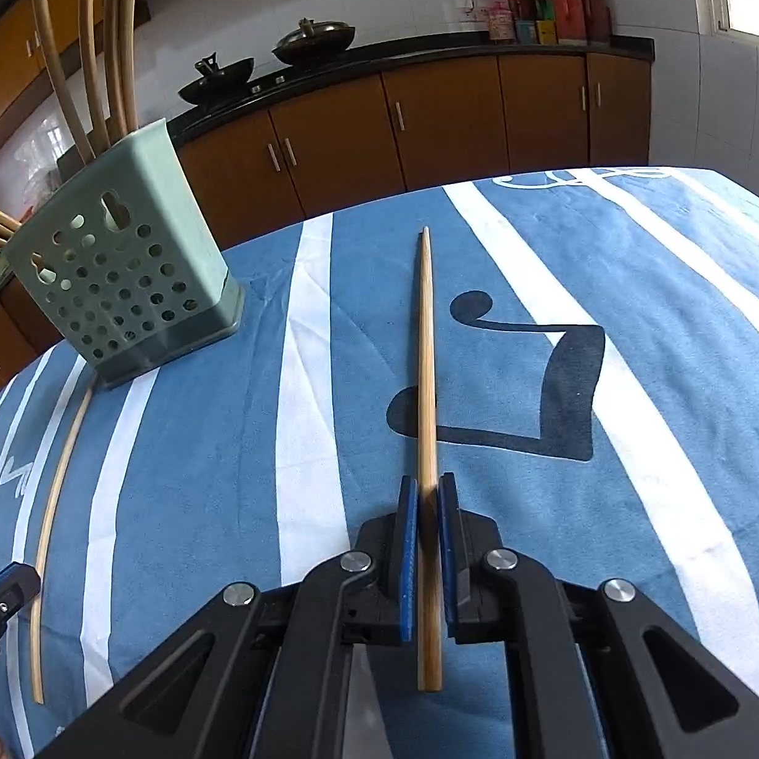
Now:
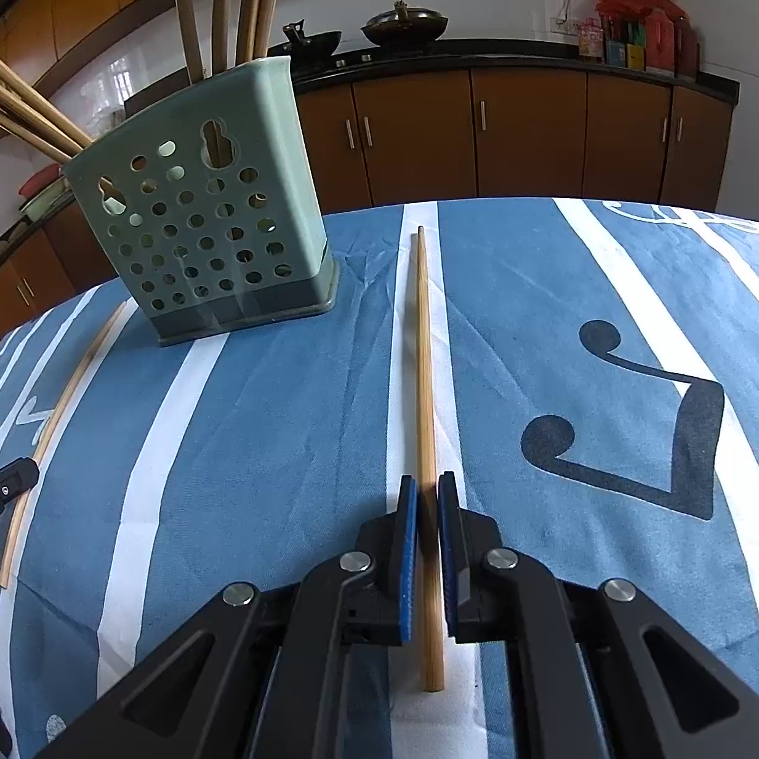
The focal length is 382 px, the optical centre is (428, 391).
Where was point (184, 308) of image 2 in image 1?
[119, 352]
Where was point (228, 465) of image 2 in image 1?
[162, 476]
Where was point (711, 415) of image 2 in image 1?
[589, 357]
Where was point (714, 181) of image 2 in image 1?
[643, 136]
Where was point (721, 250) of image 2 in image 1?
[617, 200]
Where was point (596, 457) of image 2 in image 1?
[459, 416]
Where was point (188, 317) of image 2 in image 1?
[124, 360]
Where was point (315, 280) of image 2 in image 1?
[217, 308]
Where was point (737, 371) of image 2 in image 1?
[624, 310]
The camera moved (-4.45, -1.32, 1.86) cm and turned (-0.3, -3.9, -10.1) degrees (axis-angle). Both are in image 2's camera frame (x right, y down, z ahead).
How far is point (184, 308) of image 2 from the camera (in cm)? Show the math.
Match in image 1: (119, 352)
Lens distortion: too large to triangulate
Depth ≈ 19.9 cm
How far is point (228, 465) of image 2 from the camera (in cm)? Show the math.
Match in image 1: (162, 476)
Lens distortion: too large to triangulate
Depth ≈ 15.0 cm
